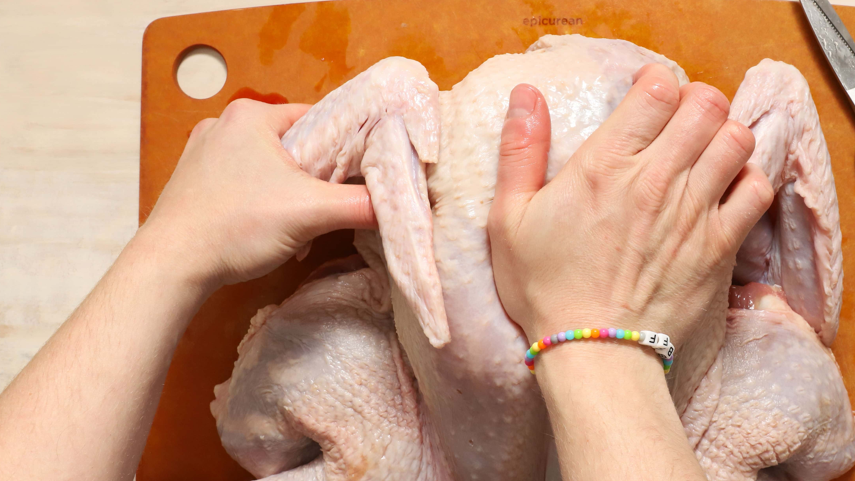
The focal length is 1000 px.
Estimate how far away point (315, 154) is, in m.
0.499
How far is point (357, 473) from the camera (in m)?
0.522
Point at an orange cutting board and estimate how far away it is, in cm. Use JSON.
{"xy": [451, 48], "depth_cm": 58.8}
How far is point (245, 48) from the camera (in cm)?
59.4
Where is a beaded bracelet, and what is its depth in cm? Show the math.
Location: (606, 332)
Edges: (532, 345), (670, 343)
Span in pixels = √((670 - 532)² + (345 - 343)²) = 138 px
Real span ≈ 5.9 cm
Distance = focal length · real span / span in pixels = 1000 · 5.9 / 138 = 42.8 cm
